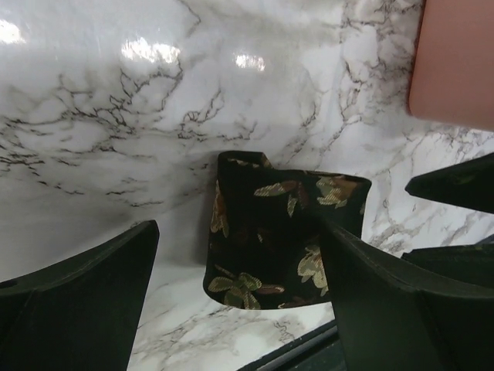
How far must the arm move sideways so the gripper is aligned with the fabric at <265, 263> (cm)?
1.4cm to the right, approximately.
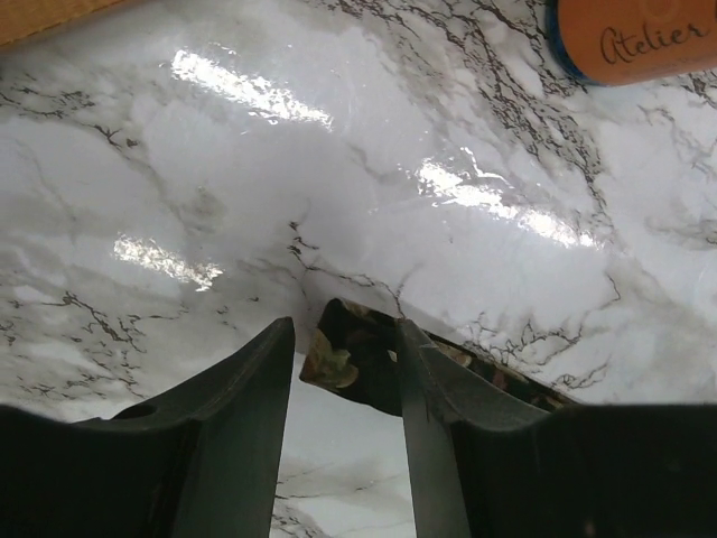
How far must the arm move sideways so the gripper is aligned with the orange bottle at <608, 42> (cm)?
8.9cm to the right, approximately.
